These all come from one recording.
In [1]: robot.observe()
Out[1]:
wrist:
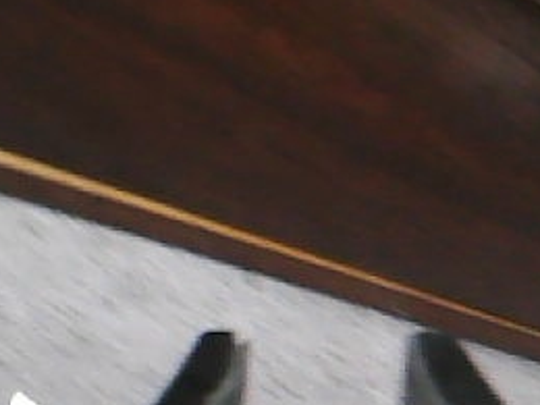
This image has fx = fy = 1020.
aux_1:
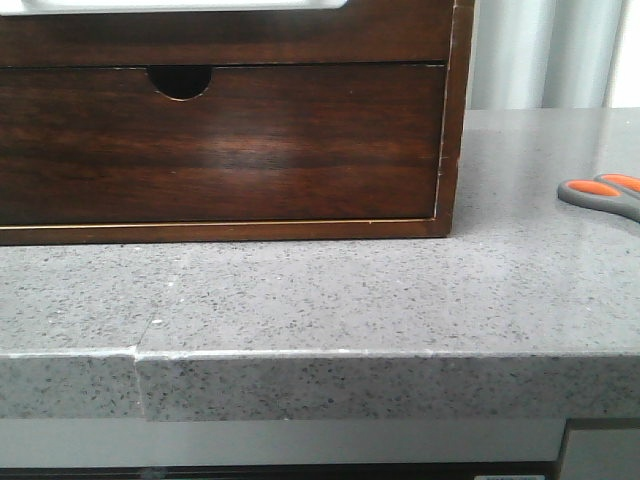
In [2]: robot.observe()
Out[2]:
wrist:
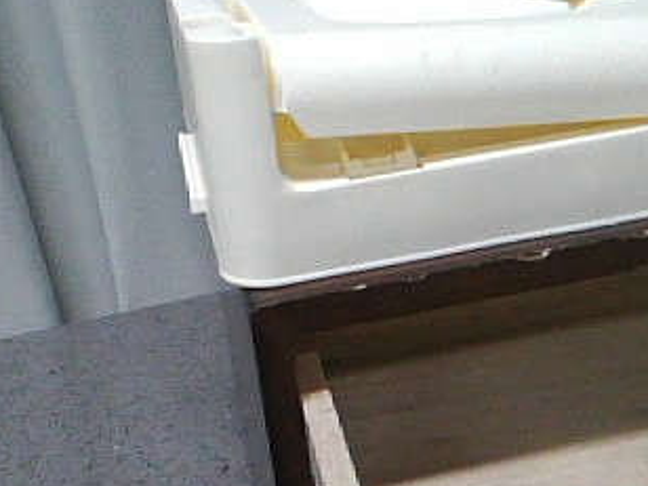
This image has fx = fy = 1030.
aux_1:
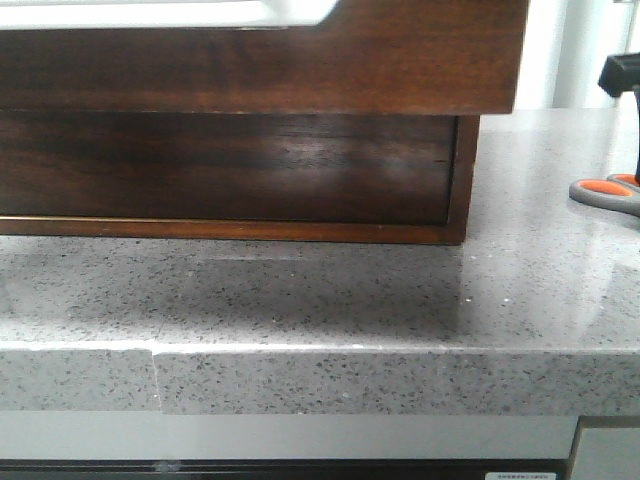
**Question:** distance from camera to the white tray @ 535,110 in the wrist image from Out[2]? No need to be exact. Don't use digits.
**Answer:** Two hundred ninety-nine millimetres

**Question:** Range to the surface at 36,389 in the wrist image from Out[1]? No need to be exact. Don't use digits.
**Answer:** Two hundred twenty-six millimetres

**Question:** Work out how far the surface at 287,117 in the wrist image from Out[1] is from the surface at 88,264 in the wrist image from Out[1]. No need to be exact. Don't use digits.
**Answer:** Sixty-two millimetres

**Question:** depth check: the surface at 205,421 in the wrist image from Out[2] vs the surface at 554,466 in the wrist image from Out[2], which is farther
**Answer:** The surface at 205,421 in the wrist image from Out[2]

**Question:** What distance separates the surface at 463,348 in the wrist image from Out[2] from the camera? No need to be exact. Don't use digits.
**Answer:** Four hundred fifteen millimetres

